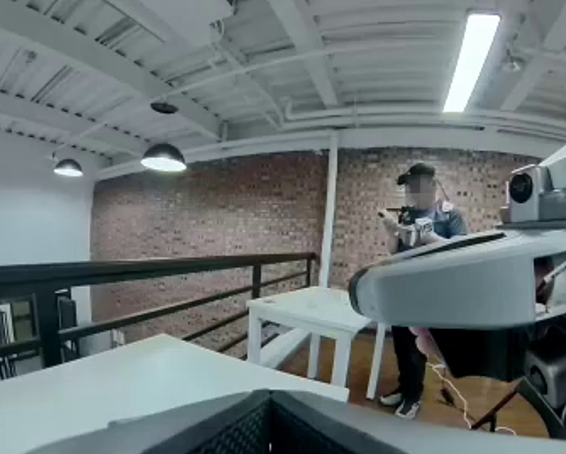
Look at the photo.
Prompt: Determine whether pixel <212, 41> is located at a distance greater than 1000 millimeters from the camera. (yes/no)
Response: yes

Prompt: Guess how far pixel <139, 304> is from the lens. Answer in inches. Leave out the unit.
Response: 172.5

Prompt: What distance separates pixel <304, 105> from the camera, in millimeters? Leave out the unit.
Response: 3298

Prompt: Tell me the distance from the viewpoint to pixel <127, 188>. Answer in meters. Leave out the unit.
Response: 4.919

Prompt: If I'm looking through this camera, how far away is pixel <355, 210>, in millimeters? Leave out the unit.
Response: 3218

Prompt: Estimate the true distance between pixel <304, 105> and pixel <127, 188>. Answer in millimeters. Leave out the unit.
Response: 3936

